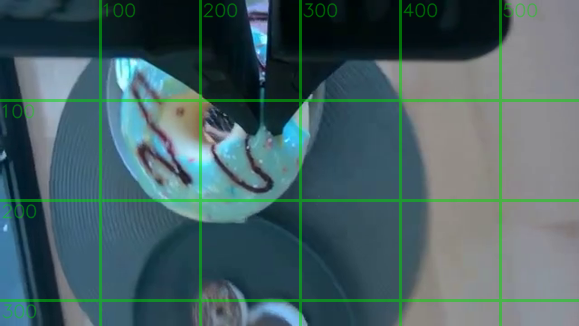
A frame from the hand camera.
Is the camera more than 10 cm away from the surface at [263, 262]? yes
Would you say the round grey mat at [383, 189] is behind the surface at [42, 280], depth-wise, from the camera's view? no
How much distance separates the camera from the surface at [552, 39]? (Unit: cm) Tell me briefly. 19.2 cm.
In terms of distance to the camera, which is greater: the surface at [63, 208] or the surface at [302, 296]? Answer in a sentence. I think the surface at [63, 208].
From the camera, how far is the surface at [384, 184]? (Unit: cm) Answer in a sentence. The surface at [384, 184] sits about 22.4 cm away.
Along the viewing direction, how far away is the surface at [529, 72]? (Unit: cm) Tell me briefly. Approximately 19.6 cm.
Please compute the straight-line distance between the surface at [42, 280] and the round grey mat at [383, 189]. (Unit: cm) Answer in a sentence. The distance is about 37.3 cm.
